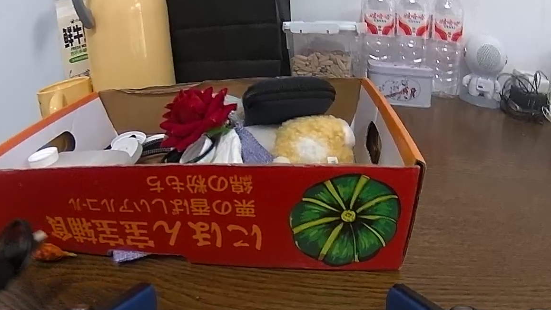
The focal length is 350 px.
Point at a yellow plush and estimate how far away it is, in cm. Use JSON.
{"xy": [318, 139], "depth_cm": 21.5}
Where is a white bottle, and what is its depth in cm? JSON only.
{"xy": [447, 8], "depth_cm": 49.1}
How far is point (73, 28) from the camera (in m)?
0.52
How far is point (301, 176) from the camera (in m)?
0.17
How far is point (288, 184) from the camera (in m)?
0.18
